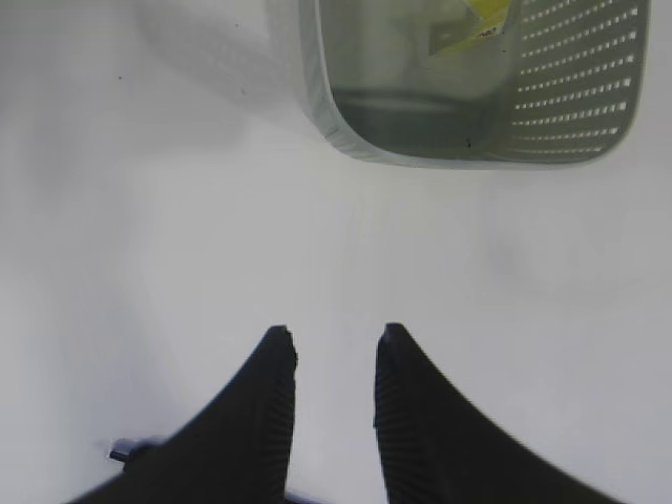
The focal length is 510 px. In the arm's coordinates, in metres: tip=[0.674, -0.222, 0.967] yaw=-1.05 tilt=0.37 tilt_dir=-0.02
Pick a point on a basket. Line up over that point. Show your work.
Basket: pixel (347, 127)
Going straight down, the gripper lands at: (265, 244)
Offset right in the image ≈ 0.027 m
Offset up in the image ≈ 0.059 m
Image right, in the arm's axes = (cos(yaw), sin(yaw)) = (cos(-1.05), sin(-1.05)) = (0.498, -0.867)
Image up, in the arm's axes = (-sin(yaw), cos(yaw)) = (0.867, 0.498)
Move = offset right × image right + offset up × image up = 0.027 × (0.498, -0.867) + 0.059 × (0.867, 0.498) = (0.065, 0.006) m
Target = tip + move = (0.674, -0.222) + (0.065, 0.006) = (0.739, -0.216) m
Length of the move = √(0.065² + 0.006²) = 0.065 m
Lined up already (within 0.02 m)? 0.065 ≥ 0.02, so no
